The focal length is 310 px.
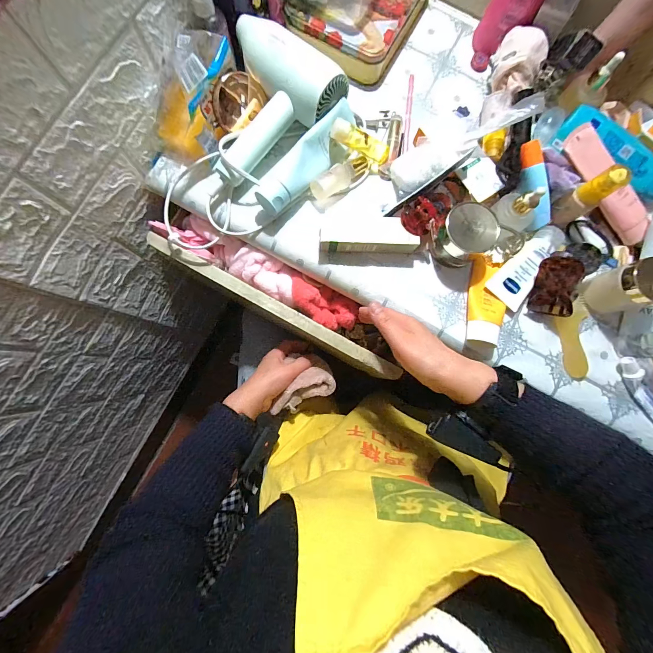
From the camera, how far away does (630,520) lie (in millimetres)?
242

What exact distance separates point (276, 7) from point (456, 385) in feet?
1.75

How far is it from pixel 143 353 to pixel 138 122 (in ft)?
1.49

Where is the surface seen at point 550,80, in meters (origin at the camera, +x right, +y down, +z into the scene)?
(0.302, -0.332, 0.422)

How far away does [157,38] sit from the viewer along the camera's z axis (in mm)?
352

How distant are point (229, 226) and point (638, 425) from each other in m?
0.60

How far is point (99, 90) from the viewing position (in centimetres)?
32.5

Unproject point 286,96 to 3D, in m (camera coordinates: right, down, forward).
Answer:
(-0.050, -0.286, 0.389)

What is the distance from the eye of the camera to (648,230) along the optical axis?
0.41m

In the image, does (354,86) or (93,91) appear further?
(354,86)

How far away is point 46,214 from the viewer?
1.113 ft

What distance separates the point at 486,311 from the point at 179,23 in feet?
1.68

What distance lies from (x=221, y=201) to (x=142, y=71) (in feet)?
0.51

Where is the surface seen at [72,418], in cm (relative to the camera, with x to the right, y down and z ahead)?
(-45.3, 16.3, 55.7)

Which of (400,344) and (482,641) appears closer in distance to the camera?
(482,641)

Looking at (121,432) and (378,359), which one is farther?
(121,432)

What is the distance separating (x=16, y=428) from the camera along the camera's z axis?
0.45 meters

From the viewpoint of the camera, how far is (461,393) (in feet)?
0.99

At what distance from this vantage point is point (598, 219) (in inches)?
17.33

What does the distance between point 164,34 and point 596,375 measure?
0.67 m

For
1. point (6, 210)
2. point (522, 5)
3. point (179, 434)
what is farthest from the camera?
point (179, 434)

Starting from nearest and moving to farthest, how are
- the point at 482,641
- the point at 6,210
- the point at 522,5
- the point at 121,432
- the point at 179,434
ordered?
the point at 482,641 → the point at 6,210 → the point at 522,5 → the point at 121,432 → the point at 179,434

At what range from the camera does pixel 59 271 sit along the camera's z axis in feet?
1.26
